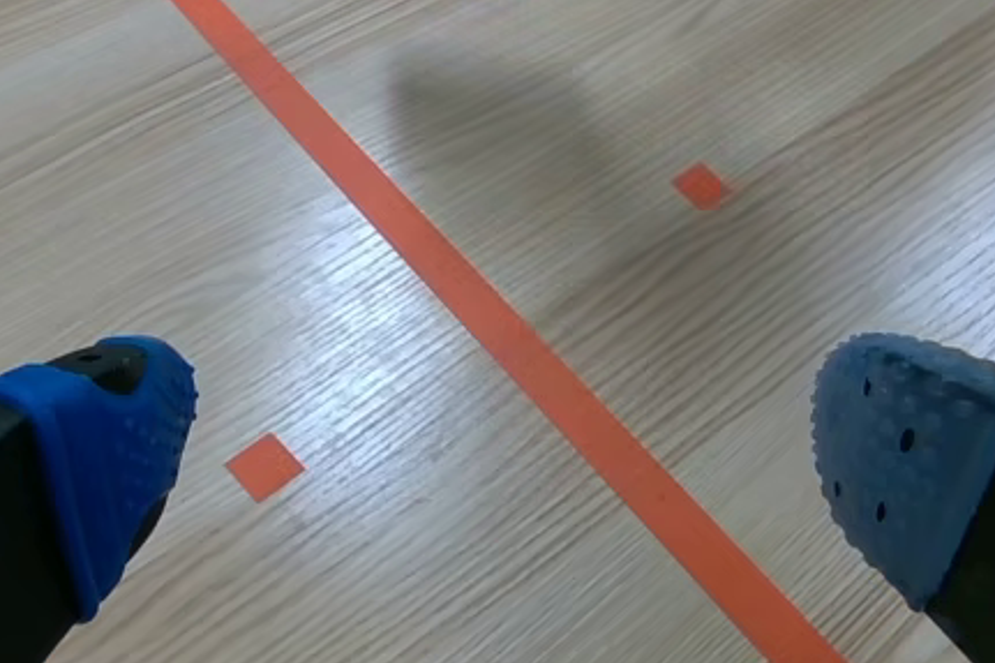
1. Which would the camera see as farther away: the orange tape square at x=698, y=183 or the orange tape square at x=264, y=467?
orange tape square at x=698, y=183
